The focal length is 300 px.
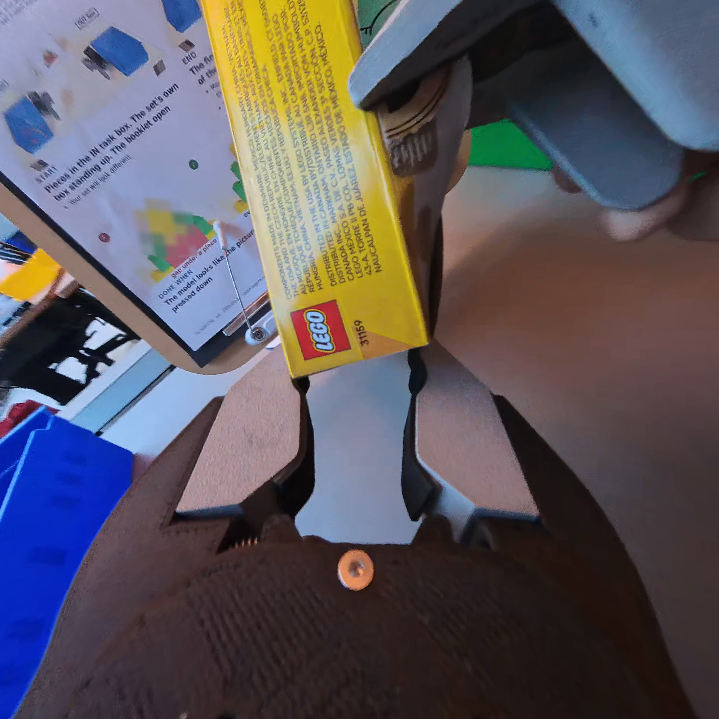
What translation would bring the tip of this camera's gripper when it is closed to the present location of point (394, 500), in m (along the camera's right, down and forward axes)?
(0.024, 0.110, 0.051)

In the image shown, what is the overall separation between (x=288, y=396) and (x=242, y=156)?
0.071 metres

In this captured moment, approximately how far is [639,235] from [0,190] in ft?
1.178

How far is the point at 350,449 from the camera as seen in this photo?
0.784 ft

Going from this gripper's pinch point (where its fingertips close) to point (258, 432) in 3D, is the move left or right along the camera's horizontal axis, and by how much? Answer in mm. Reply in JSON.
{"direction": "left", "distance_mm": 26}

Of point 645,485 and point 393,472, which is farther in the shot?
point 393,472

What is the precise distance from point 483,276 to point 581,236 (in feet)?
0.258

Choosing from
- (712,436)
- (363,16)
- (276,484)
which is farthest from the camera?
(363,16)

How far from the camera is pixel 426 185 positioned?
77 millimetres

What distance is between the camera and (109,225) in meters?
0.226

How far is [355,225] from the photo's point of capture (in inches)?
3.08

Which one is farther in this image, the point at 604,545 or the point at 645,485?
the point at 645,485

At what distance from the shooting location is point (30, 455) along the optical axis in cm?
26.1

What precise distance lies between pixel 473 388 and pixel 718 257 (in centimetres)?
22.9

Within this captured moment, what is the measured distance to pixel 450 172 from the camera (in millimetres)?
79

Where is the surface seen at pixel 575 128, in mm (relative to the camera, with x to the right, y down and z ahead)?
(56, -60, 78)

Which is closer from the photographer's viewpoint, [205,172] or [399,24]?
[399,24]

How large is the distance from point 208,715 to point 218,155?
0.963 feet

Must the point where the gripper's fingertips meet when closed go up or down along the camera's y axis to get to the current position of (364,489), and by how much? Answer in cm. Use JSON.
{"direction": "down", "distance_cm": 10.8}

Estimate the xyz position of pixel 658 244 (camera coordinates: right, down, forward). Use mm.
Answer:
(213, -82, 215)

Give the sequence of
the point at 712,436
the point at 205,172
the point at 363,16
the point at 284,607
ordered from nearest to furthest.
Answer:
the point at 284,607 → the point at 712,436 → the point at 363,16 → the point at 205,172

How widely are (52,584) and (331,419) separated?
0.235 m

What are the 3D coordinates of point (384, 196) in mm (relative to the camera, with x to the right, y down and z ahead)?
(6, -40, 75)

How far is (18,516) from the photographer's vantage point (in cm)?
22.7

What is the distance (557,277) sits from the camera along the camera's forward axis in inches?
9.37

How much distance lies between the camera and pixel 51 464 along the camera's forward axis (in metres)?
0.272

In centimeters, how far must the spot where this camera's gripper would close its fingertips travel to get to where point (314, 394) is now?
15.1
